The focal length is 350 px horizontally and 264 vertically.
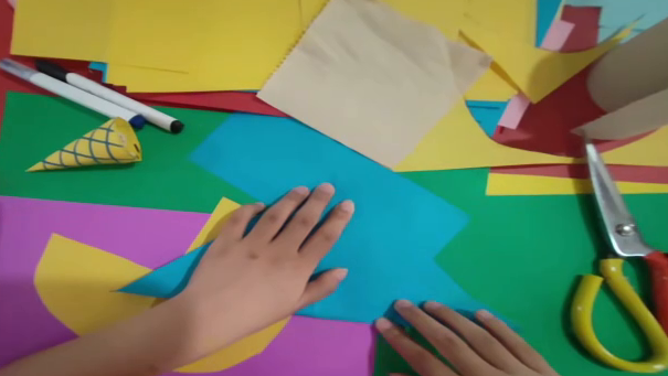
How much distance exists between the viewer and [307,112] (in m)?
0.278

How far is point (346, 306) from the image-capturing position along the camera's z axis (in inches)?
9.67

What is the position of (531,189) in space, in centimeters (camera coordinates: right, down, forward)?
(14.5, 0.7, 30.3)

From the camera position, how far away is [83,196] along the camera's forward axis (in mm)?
240

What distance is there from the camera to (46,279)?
0.208m

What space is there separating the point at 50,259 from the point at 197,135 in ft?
0.551

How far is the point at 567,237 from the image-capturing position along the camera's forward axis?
30.0cm

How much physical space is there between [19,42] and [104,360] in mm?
314

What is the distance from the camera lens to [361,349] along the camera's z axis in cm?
23.8

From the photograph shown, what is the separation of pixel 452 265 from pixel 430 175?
92 millimetres

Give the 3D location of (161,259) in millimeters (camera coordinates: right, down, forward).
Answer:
(-128, 69, 231)

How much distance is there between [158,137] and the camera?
0.861ft

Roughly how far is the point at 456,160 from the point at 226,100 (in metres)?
0.184

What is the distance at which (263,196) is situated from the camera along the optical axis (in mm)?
259

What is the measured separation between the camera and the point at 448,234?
27.9cm

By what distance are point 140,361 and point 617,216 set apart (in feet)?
1.162

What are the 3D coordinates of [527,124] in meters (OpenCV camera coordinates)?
(0.139, -0.057, 0.313)
